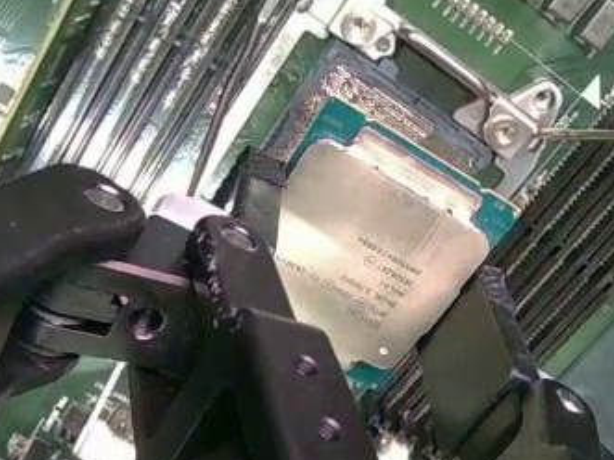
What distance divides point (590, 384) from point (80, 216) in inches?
6.74

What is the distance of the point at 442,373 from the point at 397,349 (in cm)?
1.4

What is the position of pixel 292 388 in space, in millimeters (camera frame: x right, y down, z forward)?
(-2, 18, 82)

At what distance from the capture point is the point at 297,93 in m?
0.192

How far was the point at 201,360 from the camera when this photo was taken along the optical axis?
0.098m

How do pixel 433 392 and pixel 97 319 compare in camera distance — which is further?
pixel 433 392

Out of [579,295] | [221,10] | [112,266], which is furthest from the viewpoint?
[579,295]

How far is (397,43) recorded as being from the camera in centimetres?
18.8

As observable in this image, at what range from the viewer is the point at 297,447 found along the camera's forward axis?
0.241ft

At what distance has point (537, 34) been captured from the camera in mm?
189

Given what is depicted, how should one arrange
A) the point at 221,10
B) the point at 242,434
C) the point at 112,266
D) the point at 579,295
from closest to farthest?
1. the point at 242,434
2. the point at 112,266
3. the point at 221,10
4. the point at 579,295

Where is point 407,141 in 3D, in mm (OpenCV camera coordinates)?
(20, -17, 146)

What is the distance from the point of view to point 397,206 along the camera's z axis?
0.145m

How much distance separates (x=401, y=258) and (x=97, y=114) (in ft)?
0.306

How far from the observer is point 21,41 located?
0.190 meters

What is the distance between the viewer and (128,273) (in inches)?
4.08

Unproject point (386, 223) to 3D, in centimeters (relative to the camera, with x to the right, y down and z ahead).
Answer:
(1.6, -0.1, 14.7)

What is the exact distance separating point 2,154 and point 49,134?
2.2cm

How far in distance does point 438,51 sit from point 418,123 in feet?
0.061

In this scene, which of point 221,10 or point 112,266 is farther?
point 221,10

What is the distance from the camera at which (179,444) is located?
0.095m

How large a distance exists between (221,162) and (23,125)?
50 mm

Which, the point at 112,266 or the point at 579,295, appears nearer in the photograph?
the point at 112,266
